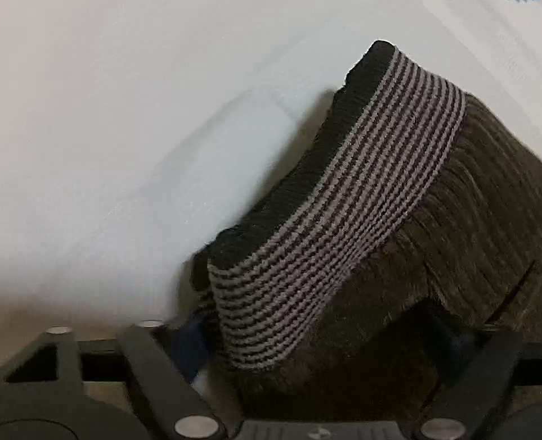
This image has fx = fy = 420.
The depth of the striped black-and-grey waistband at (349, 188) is 141 mm.
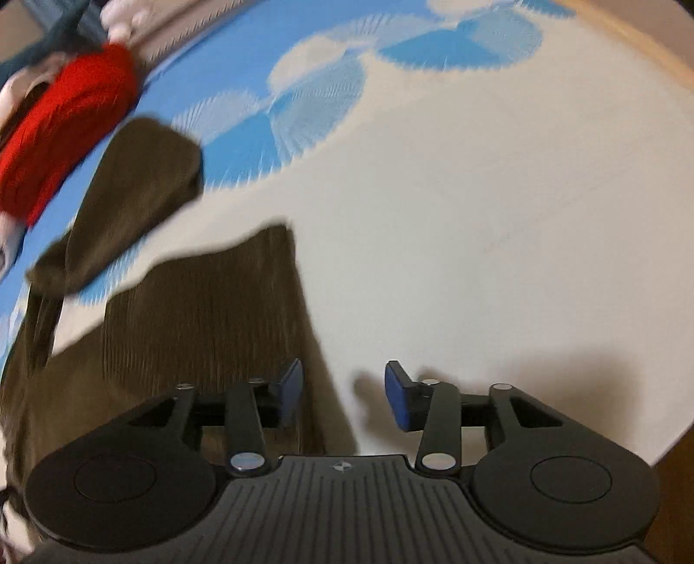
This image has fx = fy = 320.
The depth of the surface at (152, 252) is 338 mm.
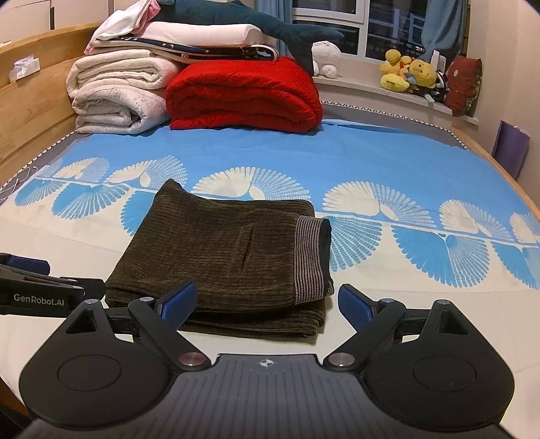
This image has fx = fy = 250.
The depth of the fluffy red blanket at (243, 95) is 770 mm.
